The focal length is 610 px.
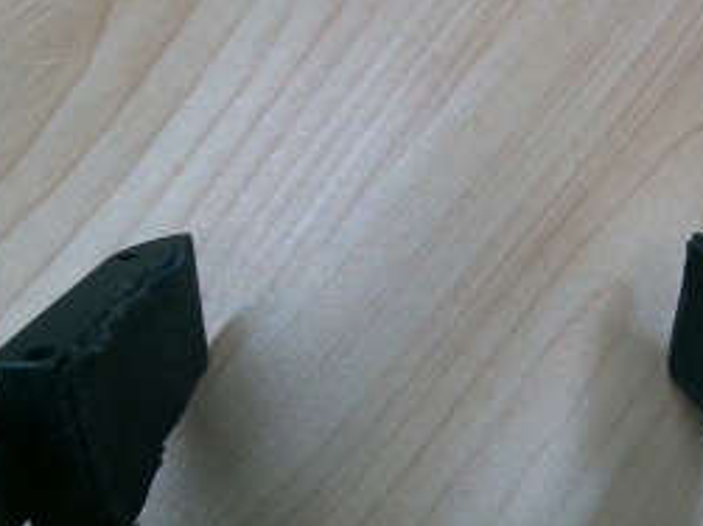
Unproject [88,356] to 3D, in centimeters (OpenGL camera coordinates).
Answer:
(-2.8, -1.0, -6.7)

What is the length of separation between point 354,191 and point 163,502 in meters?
0.06

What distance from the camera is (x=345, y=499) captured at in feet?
0.31

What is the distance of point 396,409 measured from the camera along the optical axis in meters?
0.10

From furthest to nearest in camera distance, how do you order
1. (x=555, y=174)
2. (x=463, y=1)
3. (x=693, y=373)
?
(x=463, y=1)
(x=555, y=174)
(x=693, y=373)

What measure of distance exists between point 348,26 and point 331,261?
0.06 metres

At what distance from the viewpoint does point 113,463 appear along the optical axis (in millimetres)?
70

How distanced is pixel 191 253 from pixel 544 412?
0.06 meters

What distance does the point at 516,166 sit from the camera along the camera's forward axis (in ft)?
0.39

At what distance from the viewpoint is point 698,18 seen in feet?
0.44

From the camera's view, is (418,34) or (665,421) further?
(418,34)

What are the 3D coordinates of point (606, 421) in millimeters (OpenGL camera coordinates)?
(42, -26, -96)

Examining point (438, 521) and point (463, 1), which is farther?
point (463, 1)

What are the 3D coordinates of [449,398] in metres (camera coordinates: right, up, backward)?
(0.017, -0.023, -0.100)

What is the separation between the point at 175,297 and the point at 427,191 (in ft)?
0.17

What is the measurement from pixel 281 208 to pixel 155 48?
5.0 cm

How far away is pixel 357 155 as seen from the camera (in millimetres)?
122

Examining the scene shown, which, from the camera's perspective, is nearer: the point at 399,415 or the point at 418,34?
the point at 399,415

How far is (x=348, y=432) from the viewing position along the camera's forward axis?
9.9 cm

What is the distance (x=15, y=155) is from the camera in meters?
0.13

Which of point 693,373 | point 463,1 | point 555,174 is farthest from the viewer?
point 463,1

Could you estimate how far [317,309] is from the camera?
0.11 metres

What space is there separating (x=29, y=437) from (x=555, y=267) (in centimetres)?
8.5
